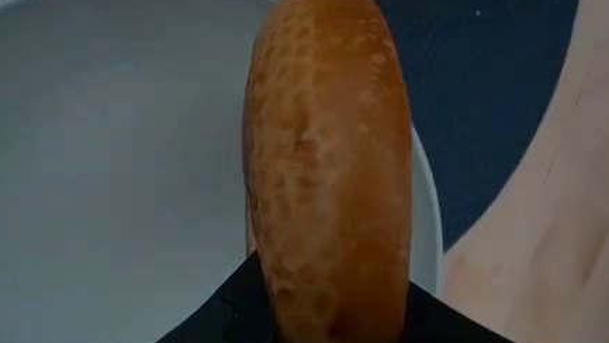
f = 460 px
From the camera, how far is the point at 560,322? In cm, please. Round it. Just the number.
26
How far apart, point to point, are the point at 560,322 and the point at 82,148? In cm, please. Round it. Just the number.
26
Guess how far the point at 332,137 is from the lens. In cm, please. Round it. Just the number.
6
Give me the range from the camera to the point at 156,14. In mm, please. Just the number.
145
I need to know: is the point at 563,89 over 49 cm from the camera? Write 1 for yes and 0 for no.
0
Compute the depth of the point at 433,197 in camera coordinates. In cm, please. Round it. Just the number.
21
